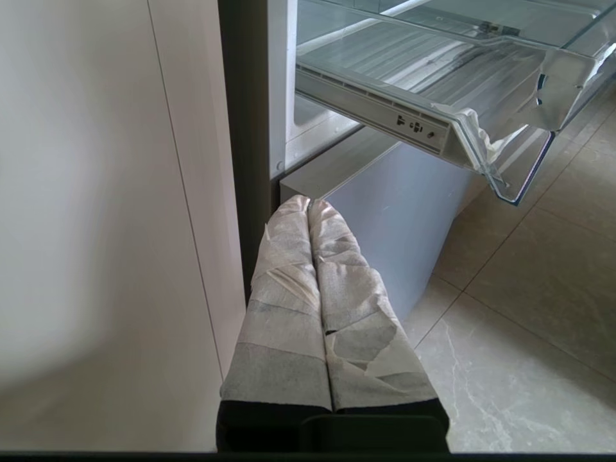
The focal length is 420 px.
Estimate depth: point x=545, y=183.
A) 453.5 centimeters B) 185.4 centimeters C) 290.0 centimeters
B)
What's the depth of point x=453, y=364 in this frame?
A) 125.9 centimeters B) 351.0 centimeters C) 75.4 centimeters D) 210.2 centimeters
A)
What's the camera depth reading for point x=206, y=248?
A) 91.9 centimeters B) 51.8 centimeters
B)
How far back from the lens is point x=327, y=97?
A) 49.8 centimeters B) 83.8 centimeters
A)
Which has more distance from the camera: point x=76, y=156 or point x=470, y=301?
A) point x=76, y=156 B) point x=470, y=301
B)
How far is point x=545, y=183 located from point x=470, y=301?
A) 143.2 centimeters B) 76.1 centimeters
B)
